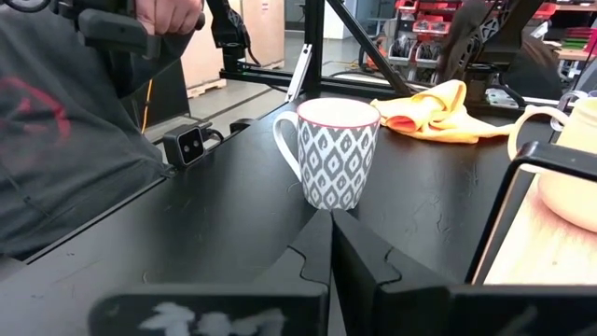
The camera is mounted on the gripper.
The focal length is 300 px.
From this photo, how wide is the white mug at [334, 121]? A rough figure will do. Tell me briefly.
Approximately 108 millimeters.
Need the farther of the white mug at [334, 121] and the orange-yellow cloth from the camera. Tell me briefly.
The orange-yellow cloth is further.
Roughly how far is the white mug at [334, 121] from the orange-yellow cloth at [427, 117] in the actual scene? A rough figure will do. Tell me briefly.
Close to 307 millimeters.
